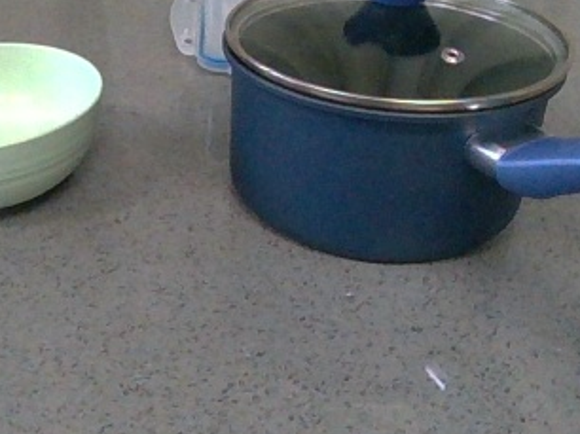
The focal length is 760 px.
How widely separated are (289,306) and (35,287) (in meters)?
0.116

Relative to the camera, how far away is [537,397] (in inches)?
12.09

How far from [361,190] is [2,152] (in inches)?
6.48

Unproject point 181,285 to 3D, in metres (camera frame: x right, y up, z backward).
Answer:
(-0.051, -0.031, -0.347)

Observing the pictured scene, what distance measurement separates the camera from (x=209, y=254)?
1.205 feet

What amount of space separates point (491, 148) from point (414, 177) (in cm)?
3.4

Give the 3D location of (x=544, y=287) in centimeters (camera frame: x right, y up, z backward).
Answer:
(11.6, -3.2, -36.4)

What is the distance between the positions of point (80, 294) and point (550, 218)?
245 mm

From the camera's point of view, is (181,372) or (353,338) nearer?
(181,372)

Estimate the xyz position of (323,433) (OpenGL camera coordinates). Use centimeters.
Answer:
(1.1, -7.8, -28.2)

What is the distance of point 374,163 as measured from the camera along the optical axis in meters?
0.334

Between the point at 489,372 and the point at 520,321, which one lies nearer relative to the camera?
the point at 489,372

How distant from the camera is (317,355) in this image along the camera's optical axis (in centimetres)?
31.5

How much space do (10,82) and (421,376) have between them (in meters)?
0.290

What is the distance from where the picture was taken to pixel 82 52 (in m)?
0.575

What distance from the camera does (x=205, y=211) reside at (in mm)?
397

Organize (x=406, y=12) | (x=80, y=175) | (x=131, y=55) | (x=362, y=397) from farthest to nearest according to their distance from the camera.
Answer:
(x=131, y=55)
(x=80, y=175)
(x=406, y=12)
(x=362, y=397)

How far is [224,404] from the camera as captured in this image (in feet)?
0.949

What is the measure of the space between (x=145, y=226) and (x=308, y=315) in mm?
101

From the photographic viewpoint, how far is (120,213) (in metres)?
0.392

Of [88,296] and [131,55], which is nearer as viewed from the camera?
[88,296]

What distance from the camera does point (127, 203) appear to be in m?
0.399

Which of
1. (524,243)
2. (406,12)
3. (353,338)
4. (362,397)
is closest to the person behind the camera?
(362,397)
